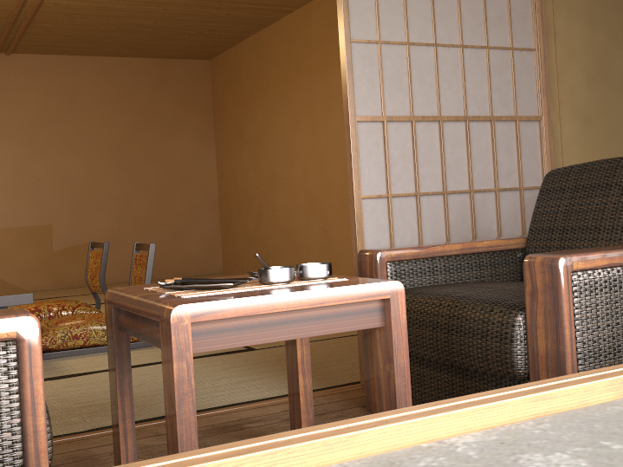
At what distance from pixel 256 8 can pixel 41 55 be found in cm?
267

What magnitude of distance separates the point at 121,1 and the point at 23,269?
3168mm

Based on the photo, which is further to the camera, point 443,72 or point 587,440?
point 443,72

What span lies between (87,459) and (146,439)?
0.70ft

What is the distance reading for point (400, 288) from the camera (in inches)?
67.1

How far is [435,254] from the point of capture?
2522 mm

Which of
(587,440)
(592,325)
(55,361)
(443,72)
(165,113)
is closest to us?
(587,440)

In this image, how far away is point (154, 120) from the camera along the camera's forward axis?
857 cm

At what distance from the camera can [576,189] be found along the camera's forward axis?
8.38 ft

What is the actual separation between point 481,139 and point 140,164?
5084mm

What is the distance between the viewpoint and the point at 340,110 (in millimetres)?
6379

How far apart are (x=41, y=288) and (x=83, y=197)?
3.48 ft

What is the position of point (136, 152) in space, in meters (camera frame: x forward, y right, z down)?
(8.47, -1.95, -0.91)

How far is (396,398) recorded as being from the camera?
5.57 feet

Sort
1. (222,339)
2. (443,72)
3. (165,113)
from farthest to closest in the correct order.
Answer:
(165,113), (443,72), (222,339)

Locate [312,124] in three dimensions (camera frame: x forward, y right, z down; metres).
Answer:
(6.83, 0.01, -0.97)

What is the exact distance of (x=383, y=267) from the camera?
2425 millimetres

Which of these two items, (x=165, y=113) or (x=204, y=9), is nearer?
(x=204, y=9)

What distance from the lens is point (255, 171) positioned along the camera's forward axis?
7975 mm

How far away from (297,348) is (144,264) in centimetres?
233

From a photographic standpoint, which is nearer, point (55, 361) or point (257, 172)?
point (55, 361)

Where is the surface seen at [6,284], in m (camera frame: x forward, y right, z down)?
(4.26, -1.71, 0.29)

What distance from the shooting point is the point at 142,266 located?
4290 mm
